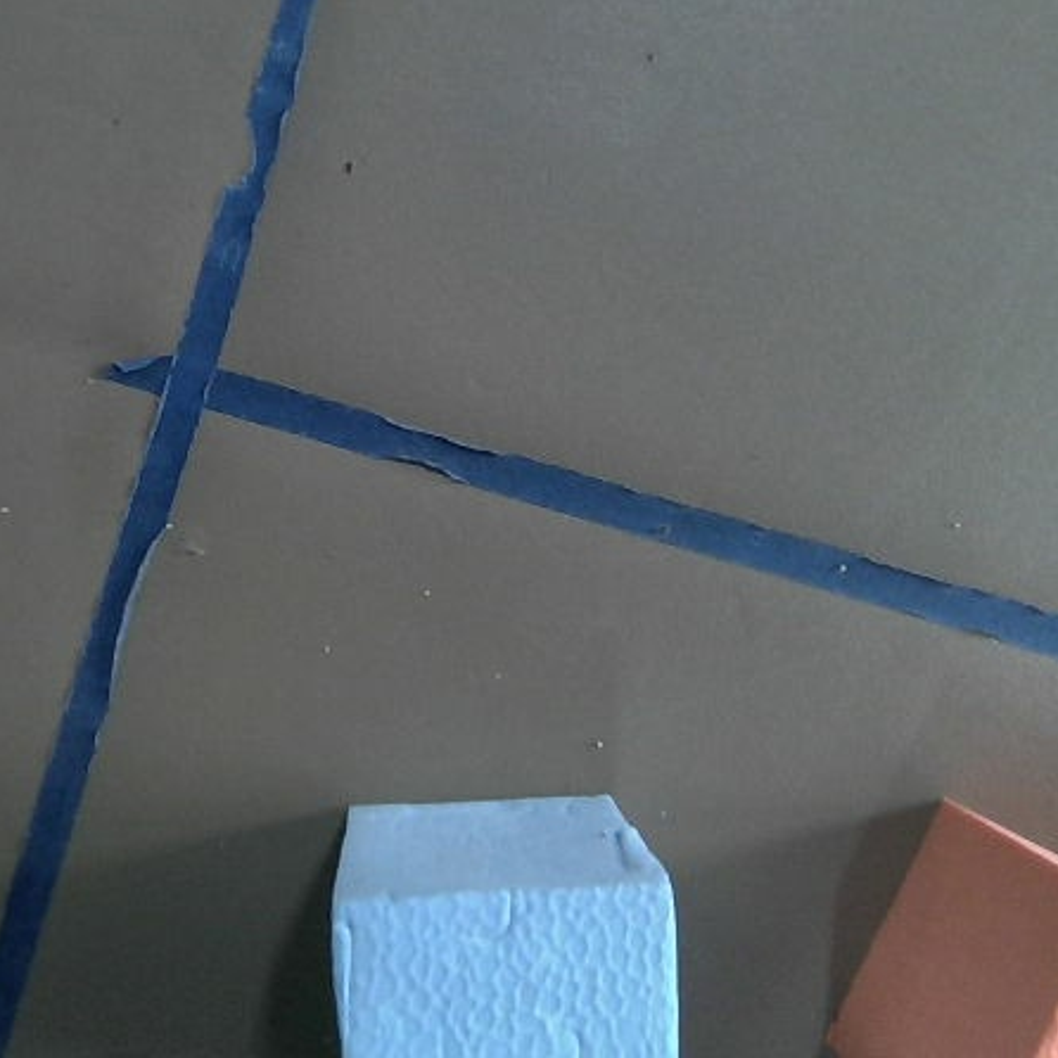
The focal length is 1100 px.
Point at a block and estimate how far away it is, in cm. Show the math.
Location: (501, 928)
Endpoints: (333, 927), (672, 927)
Apparent span = 672 − 333 = 339 px
True span ≈ 5.8 cm
Distance = focal length × true span ÷ apparent span = 1100 × 5.8 ÷ 339 = 18.8 cm
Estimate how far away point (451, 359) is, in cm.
25.0
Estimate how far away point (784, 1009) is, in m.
0.247
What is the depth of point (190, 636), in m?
0.250
